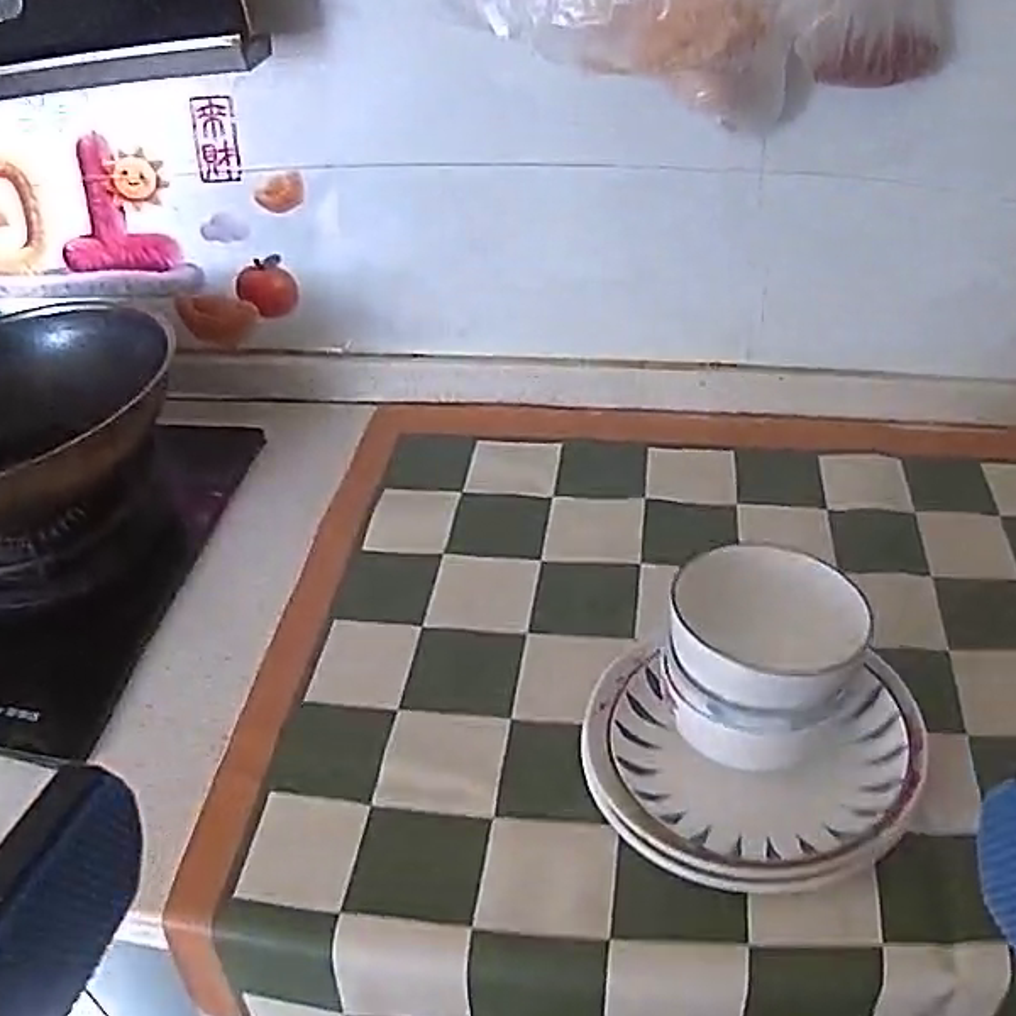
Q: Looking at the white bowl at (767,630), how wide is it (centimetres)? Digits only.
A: 10.9
